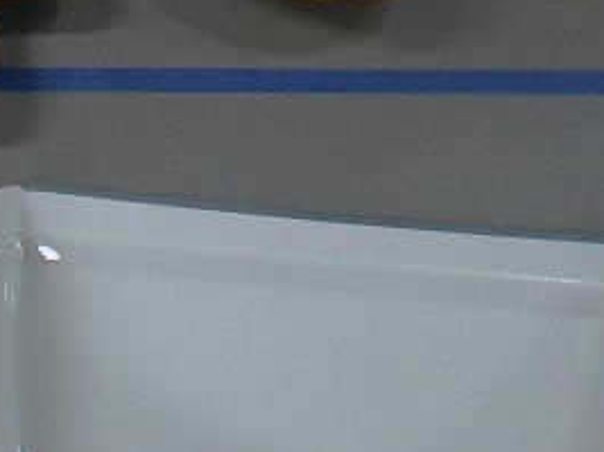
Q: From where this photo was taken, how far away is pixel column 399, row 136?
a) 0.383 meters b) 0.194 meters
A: a)
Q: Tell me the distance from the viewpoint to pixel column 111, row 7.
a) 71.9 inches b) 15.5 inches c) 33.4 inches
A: b)
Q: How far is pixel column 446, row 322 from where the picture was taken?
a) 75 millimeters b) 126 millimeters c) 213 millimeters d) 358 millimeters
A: d)
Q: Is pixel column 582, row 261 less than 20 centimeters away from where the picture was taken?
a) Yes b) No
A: b)
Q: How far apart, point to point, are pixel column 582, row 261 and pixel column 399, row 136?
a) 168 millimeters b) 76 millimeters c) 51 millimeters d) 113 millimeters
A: b)
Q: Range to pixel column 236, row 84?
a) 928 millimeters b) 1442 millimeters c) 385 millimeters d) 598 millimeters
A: c)
